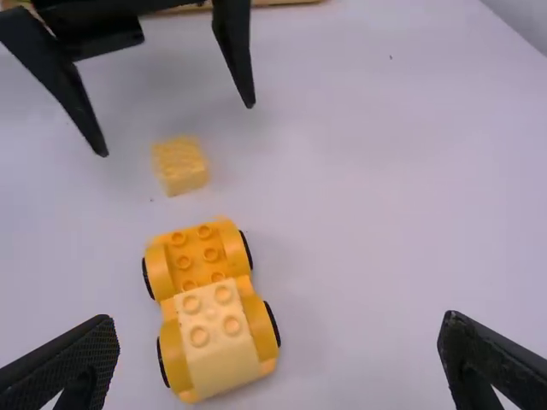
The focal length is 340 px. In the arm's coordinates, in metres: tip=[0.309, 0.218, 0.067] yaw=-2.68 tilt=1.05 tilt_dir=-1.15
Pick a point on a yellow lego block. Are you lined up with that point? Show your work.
Yellow lego block: pixel (181, 168)
Going straight down, the gripper lands at: (265, 377)
Error right in the image ≈ -0.060 m
Error up in the image ≈ 0.128 m
Image right, in the arm's axes = (cos(yaw), sin(yaw)) = (cos(-2.68), sin(-2.68)) = (-0.895, -0.445)
Image up, in the arm's axes = (-sin(yaw), cos(yaw)) = (0.445, -0.895)
Move = error right × image right + error up × image up = -0.060 × (-0.895, -0.445) + 0.128 × (0.445, -0.895) = (0.111, -0.088) m
Goal = tip + move = (0.309, 0.218) + (0.111, -0.088) = (0.420, 0.130) m
Length of the move = √(0.111² + (-0.088)²) = 0.142 m
Lined up (within 0.02 m)? 0.142 ≥ 0.02, so no
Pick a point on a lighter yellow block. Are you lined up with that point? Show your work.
Lighter yellow block: pixel (217, 339)
Going straight down, the gripper lands at: (265, 377)
Error right in the image ≈ -0.024 m
Error up in the image ≈ 0.013 m
Image right, in the arm's axes = (cos(yaw), sin(yaw)) = (cos(-2.68), sin(-2.68)) = (-0.895, -0.445)
Image up, in the arm's axes = (-sin(yaw), cos(yaw)) = (0.445, -0.895)
Move = error right × image right + error up × image up = -0.024 × (-0.895, -0.445) + 0.013 × (0.445, -0.895) = (0.027, -0.001) m
Goal = tip + move = (0.309, 0.218) + (0.027, -0.001) = (0.336, 0.217) m
Length of the move = √(0.027² + (-0.001)²) = 0.027 m
Lined up (within 0.02 m)? 0.027 ≥ 0.02, so no
